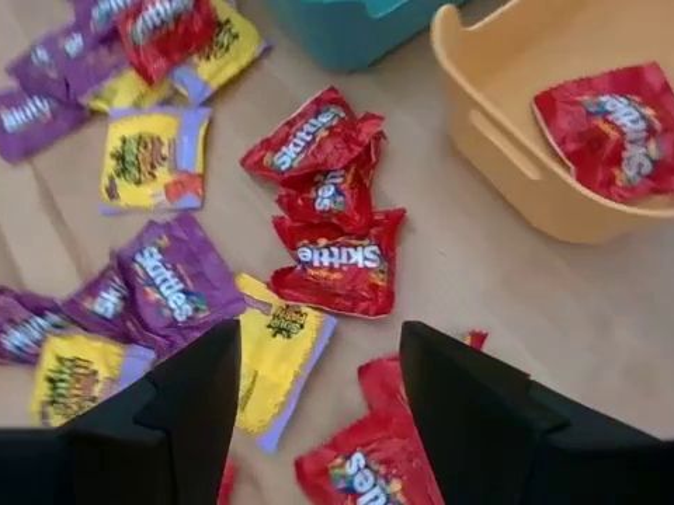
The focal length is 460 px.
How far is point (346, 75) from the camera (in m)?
0.32
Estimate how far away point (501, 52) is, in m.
0.27
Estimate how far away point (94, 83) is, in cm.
34.7
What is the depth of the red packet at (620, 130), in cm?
26.3
